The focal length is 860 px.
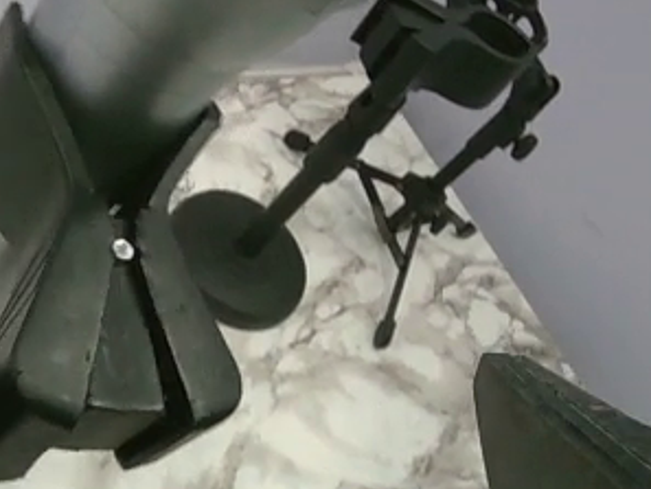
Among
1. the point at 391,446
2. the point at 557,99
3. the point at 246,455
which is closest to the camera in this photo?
the point at 246,455

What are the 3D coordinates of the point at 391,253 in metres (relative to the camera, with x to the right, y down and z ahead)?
(0.053, 0.008, 0.719)

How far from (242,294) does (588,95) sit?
0.381m

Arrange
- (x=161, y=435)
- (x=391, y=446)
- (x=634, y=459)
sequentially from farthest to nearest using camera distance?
1. (x=391, y=446)
2. (x=161, y=435)
3. (x=634, y=459)

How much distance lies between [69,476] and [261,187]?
0.293 meters

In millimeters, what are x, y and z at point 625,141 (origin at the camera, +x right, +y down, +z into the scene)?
(256, -88, 753)

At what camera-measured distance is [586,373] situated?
0.806 metres

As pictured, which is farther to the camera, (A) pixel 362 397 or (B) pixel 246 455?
(A) pixel 362 397

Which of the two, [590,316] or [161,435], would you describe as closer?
[161,435]

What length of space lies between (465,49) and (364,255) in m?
0.265

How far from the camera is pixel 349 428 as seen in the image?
0.582 m

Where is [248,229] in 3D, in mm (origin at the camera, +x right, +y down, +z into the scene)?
(-53, -10, 584)

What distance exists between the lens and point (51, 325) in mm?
137

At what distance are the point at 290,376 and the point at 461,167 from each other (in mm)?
207

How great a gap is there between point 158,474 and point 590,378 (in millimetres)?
471

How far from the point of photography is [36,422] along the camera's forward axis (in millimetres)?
131

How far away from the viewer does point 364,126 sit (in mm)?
501

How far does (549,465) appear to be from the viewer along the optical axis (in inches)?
4.43

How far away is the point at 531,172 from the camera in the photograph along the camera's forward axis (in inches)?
32.05

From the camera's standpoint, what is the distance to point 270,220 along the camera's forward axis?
0.573m

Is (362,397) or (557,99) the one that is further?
(557,99)

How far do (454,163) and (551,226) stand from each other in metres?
0.198

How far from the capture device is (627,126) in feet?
2.460
